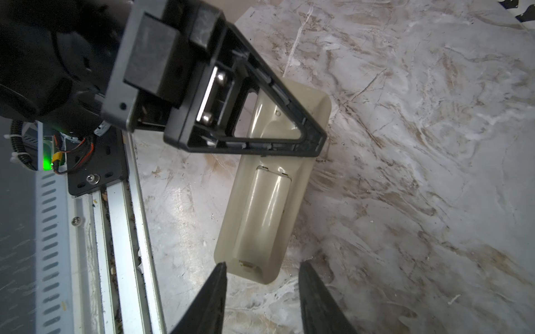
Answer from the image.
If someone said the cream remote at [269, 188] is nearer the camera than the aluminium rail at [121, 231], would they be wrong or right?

Right

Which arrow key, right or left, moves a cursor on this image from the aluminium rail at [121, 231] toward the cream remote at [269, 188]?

Right

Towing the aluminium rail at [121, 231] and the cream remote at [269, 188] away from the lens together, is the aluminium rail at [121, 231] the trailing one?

No

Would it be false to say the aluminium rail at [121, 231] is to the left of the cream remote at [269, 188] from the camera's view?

No

